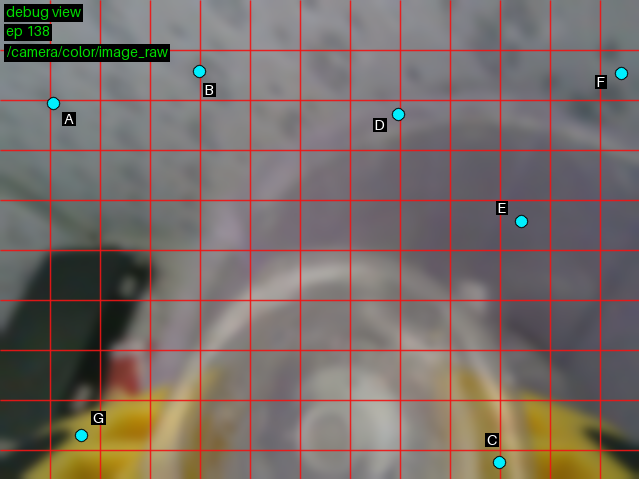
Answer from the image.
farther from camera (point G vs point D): point D
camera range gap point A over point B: 10.6cm
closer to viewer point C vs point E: point C
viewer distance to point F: 23.7cm
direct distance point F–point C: 27.5cm
